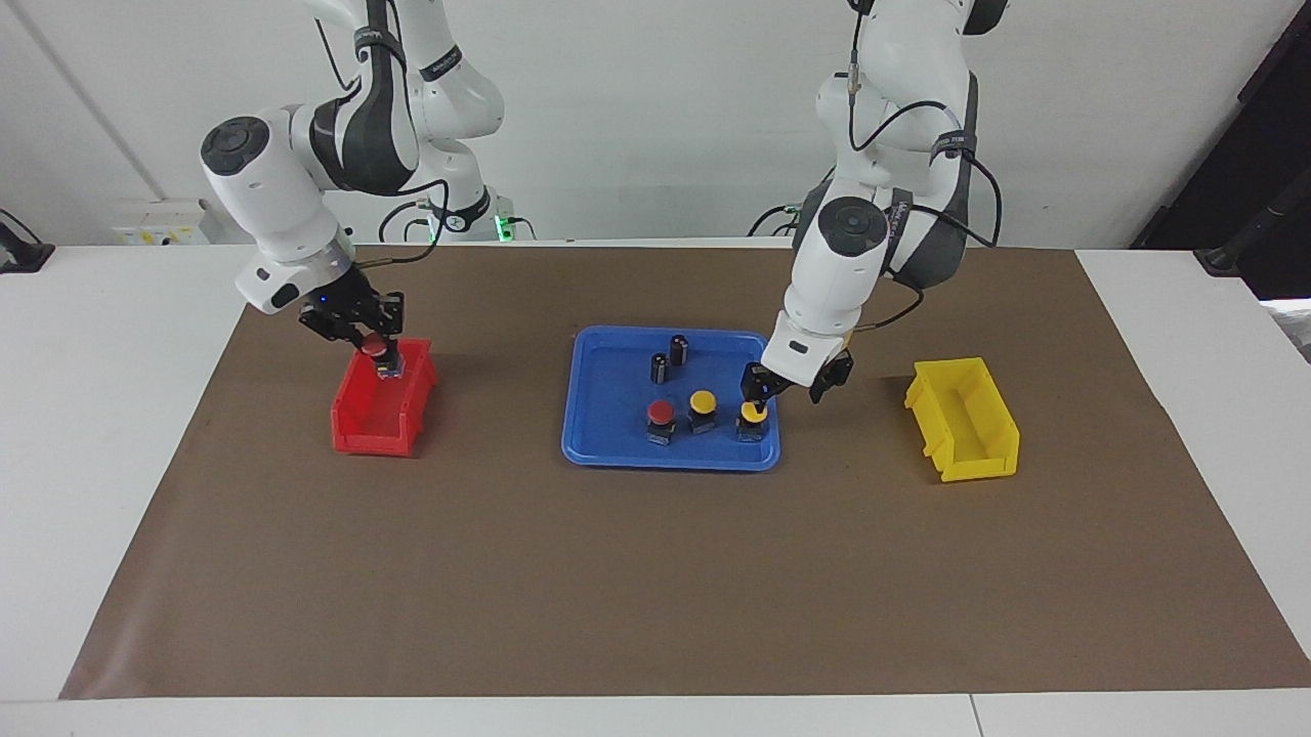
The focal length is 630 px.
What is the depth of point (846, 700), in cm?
78.3
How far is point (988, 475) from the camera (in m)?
0.95
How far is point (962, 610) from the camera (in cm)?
84.7
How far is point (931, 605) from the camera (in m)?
0.85
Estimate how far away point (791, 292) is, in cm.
70.6
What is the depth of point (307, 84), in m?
1.58
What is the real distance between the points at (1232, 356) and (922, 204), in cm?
88.0
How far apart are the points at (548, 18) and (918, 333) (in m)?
1.11
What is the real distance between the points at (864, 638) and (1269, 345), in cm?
98.8
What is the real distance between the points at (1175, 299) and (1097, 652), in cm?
75.8
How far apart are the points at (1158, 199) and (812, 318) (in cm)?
200.3
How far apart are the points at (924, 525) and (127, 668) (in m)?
1.07
